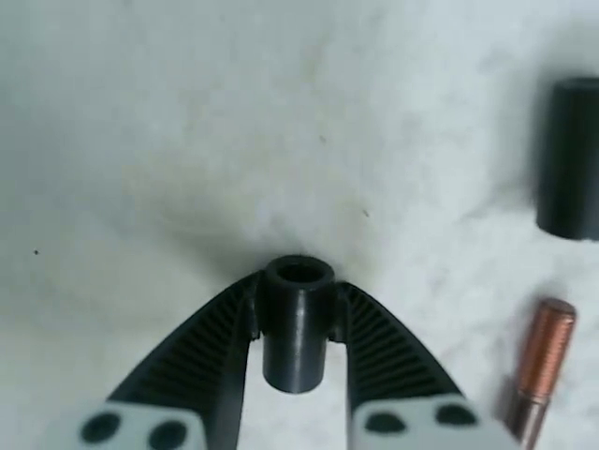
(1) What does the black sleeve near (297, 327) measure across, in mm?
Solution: About 23 millimetres
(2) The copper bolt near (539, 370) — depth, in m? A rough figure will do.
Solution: About 0.12 metres
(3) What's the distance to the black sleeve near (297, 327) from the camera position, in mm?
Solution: About 111 millimetres
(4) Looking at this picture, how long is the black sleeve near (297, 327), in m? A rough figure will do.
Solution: About 0.04 metres
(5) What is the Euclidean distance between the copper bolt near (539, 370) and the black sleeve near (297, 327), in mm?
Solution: About 70 millimetres
